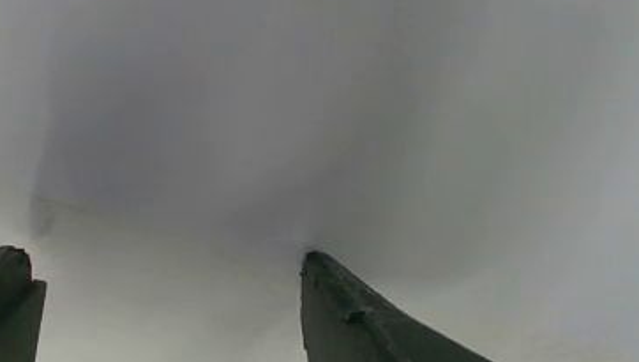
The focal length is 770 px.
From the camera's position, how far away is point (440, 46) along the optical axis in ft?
0.399

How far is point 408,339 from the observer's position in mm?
99

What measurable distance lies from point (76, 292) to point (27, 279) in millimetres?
31

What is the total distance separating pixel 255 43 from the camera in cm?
12.3

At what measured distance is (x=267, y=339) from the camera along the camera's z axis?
0.547ft

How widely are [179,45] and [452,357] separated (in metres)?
0.064

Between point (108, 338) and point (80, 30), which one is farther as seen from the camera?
point (108, 338)

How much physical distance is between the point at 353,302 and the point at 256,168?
1.42 inches

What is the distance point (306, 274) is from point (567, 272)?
0.156ft

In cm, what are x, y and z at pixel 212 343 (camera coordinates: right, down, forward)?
(-2.4, 3.6, 16.9)

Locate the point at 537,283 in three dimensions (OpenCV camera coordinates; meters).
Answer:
(0.040, 0.019, 0.151)

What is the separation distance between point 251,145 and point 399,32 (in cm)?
3.3

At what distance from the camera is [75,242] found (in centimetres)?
15.3

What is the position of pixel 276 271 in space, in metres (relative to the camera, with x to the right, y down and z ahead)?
(-0.009, 0.018, 0.154)

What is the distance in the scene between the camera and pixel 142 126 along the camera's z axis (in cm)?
13.4

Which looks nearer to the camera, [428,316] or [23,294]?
[23,294]

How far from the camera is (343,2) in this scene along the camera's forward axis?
0.386 ft

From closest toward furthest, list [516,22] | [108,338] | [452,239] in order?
1. [516,22]
2. [452,239]
3. [108,338]

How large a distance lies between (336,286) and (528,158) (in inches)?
1.55

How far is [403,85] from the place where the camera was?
126mm

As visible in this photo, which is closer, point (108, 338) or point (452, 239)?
point (452, 239)

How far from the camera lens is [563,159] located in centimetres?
13.3

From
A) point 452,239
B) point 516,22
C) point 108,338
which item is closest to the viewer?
point 516,22
